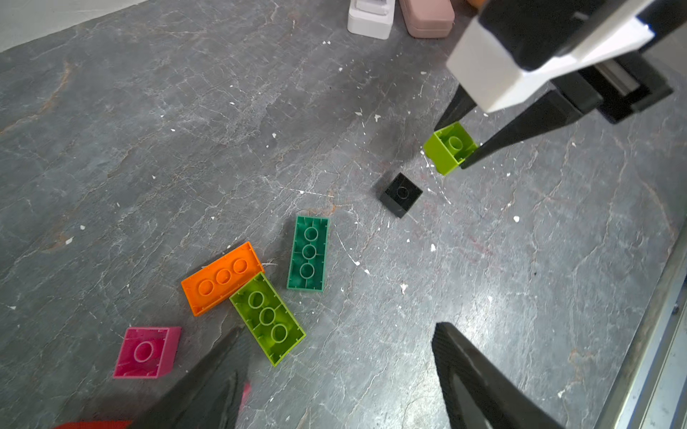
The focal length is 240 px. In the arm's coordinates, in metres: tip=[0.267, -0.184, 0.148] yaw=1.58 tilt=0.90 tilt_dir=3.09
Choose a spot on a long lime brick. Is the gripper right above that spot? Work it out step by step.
Long lime brick: at (267, 318)
Going straight down, the gripper lands at: (331, 330)
Error right in the image ≈ -0.055 m
Error up in the image ≈ 0.010 m
Image right, in the arm's axes = (cos(yaw), sin(yaw)) = (cos(1.58), sin(1.58)) = (-0.009, 1.000)
Image up, in the arm's axes = (-sin(yaw), cos(yaw)) = (-1.000, -0.009)
Move = error right × image right + error up × image up = -0.055 × (-0.009, 1.000) + 0.010 × (-1.000, -0.009) = (-0.010, -0.055) m
New position = tip + move = (0.267, -0.184) + (-0.010, -0.055) = (0.257, -0.239) m
Distance to move = √((-0.010)² + (-0.055)²) = 0.056 m
Lined up (within 0.02 m)? 0.056 ≥ 0.02, so no
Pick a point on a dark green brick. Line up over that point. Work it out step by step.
Dark green brick: at (307, 252)
Going straight down, the gripper lands at: (331, 330)
Error right in the image ≈ -0.024 m
Error up in the image ≈ 0.062 m
Image right, in the arm's axes = (cos(yaw), sin(yaw)) = (cos(1.58), sin(1.58)) = (-0.009, 1.000)
Image up, in the arm's axes = (-sin(yaw), cos(yaw)) = (-1.000, -0.009)
Move = error right × image right + error up × image up = -0.024 × (-0.009, 1.000) + 0.062 × (-1.000, -0.009) = (-0.062, -0.025) m
New position = tip + move = (0.267, -0.184) + (-0.062, -0.025) = (0.205, -0.209) m
Distance to move = √((-0.062)² + (-0.025)²) = 0.067 m
Lined up to begin with (within 0.02 m)? 0.067 ≥ 0.02, so no
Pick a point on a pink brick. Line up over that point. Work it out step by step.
Pink brick: at (146, 352)
Going straight down, the gripper lands at: (331, 330)
Error right in the image ≈ -0.145 m
Error up in the image ≈ -0.014 m
Image right, in the arm's axes = (cos(yaw), sin(yaw)) = (cos(1.58), sin(1.58)) = (-0.009, 1.000)
Image up, in the arm's axes = (-sin(yaw), cos(yaw)) = (-1.000, -0.009)
Move = error right × image right + error up × image up = -0.145 × (-0.009, 1.000) + (-0.014) × (-1.000, -0.009) = (0.015, -0.145) m
New position = tip + move = (0.267, -0.184) + (0.015, -0.145) = (0.282, -0.329) m
Distance to move = √(0.015² + (-0.145)²) = 0.146 m
Lined up to begin with (within 0.02 m)? 0.146 ≥ 0.02, so no
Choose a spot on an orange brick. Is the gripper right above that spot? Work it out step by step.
Orange brick: at (222, 277)
Going straight down, the gripper lands at: (331, 330)
Error right in the image ≈ -0.101 m
Error up in the image ≈ 0.041 m
Image right, in the arm's axes = (cos(yaw), sin(yaw)) = (cos(1.58), sin(1.58)) = (-0.009, 1.000)
Image up, in the arm's axes = (-sin(yaw), cos(yaw)) = (-1.000, -0.009)
Move = error right × image right + error up × image up = -0.101 × (-0.009, 1.000) + 0.041 × (-1.000, -0.009) = (-0.040, -0.101) m
New position = tip + move = (0.267, -0.184) + (-0.040, -0.101) = (0.227, -0.285) m
Distance to move = √((-0.040)² + (-0.101)²) = 0.109 m
Lined up (within 0.02 m)? 0.109 ≥ 0.02, so no
